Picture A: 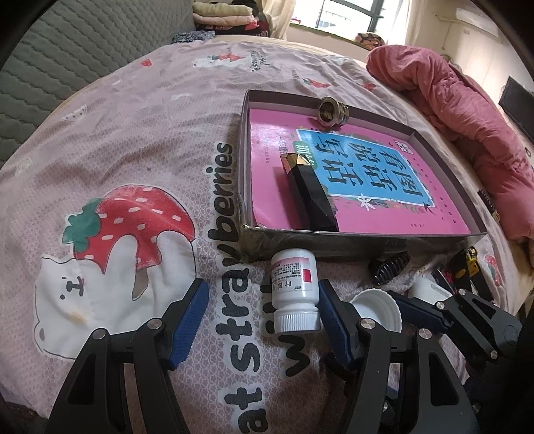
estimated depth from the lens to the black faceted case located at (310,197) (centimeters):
13
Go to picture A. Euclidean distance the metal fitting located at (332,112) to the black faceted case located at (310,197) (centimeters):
17
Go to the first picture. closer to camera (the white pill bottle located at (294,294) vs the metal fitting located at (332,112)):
white pill bottle
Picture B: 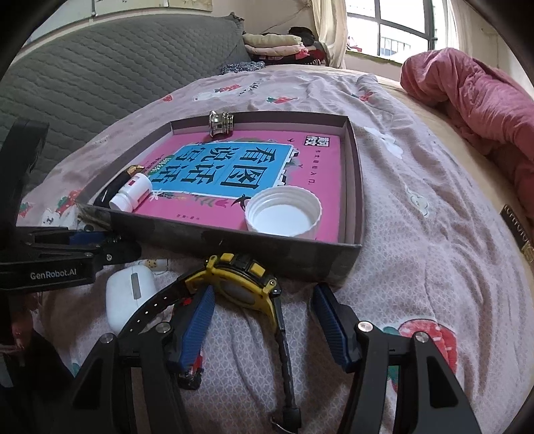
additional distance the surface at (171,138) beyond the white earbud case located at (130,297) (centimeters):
20
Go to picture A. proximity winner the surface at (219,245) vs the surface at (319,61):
surface at (219,245)
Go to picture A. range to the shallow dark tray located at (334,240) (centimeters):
11
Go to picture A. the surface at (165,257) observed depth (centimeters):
11
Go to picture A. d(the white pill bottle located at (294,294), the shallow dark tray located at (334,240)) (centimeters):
4
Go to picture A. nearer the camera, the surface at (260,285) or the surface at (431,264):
surface at (260,285)
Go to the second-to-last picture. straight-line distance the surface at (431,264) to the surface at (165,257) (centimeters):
22
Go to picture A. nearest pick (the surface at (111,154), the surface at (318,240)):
surface at (318,240)
